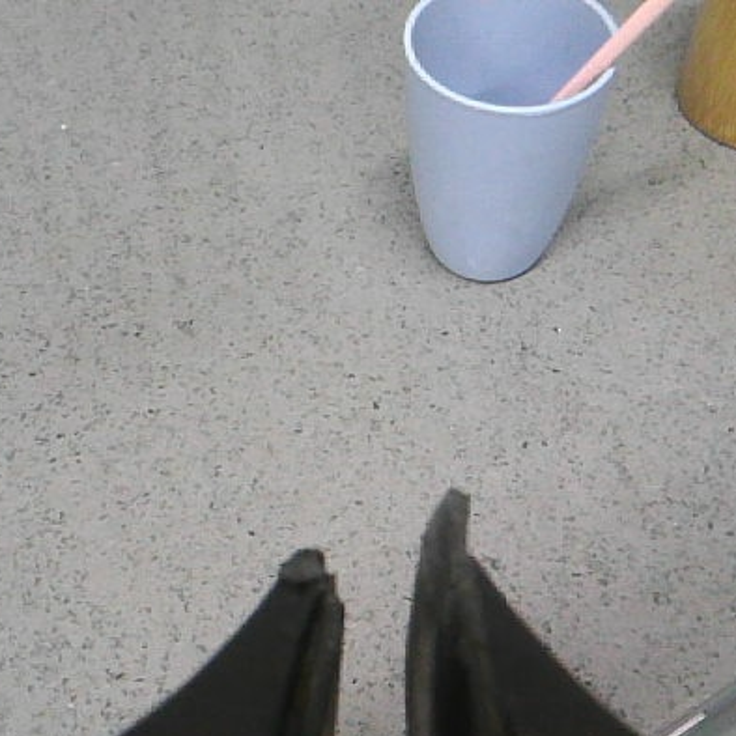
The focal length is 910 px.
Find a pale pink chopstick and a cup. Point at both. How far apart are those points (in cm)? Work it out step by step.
Pale pink chopstick: at (600, 56), depth ≈ 32.0 cm
Cup: at (499, 154), depth ≈ 32.7 cm
Gap across the image ≈ 4.6 cm
Depth gap = 32.7 − 32.0 = 0.7 cm
Straight-line distance = √(gap across the image² + depth gap²) = √(4.6² + 0.7²) = 4.7 cm
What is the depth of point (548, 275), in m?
0.409
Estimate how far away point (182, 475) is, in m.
0.355
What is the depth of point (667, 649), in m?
0.318
